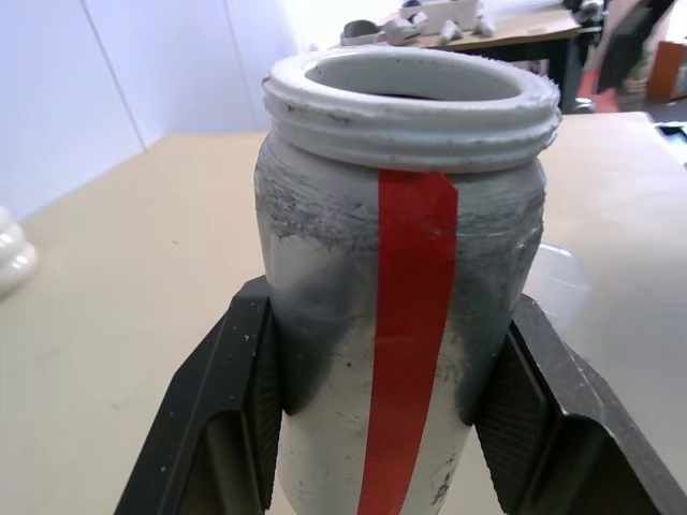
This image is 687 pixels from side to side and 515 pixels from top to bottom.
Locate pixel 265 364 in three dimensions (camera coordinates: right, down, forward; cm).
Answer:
(-1.2, 1.6, 6.6)

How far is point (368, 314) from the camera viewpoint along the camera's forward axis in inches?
2.30

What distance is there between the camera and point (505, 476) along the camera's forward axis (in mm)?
69

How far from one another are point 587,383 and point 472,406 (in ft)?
0.07

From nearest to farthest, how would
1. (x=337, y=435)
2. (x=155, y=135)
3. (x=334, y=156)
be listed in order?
(x=334, y=156) → (x=337, y=435) → (x=155, y=135)

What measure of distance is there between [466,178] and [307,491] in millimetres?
73

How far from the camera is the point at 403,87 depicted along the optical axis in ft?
0.24

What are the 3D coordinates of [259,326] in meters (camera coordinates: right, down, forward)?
(-0.013, 0.011, 0.068)

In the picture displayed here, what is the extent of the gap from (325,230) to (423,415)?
0.120 ft

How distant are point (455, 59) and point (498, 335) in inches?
1.81

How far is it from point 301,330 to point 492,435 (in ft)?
0.13

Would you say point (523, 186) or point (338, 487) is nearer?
point (523, 186)

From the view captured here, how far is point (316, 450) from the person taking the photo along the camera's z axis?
8.0 cm

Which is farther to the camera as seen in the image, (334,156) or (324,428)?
(324,428)

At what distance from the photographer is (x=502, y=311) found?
6.2cm

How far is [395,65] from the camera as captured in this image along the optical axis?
73 millimetres

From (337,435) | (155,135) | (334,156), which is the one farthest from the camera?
(155,135)

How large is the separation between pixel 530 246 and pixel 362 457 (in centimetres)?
4.7

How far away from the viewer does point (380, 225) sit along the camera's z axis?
54 mm

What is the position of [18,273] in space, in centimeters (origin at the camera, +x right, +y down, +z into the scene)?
(-32.6, 1.4, 41.9)

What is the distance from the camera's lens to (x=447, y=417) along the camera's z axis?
73mm

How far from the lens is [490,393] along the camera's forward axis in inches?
2.92

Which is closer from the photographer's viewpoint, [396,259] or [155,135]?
[396,259]
